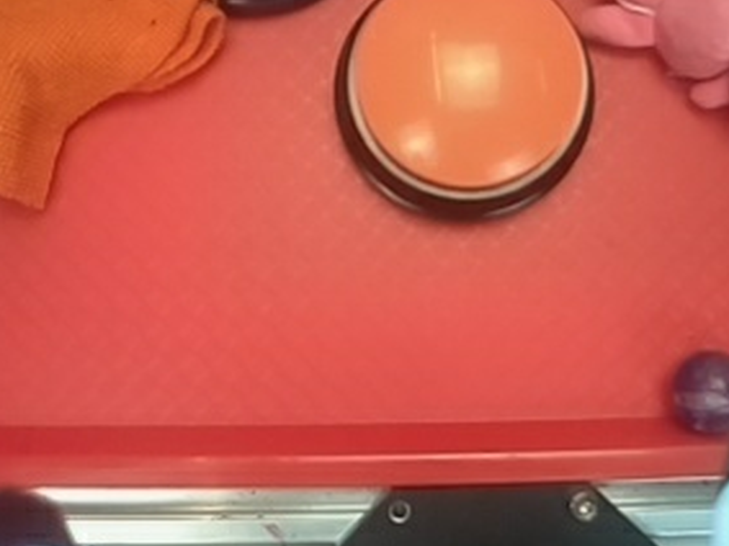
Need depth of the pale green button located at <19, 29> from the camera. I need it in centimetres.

no pale green button visible

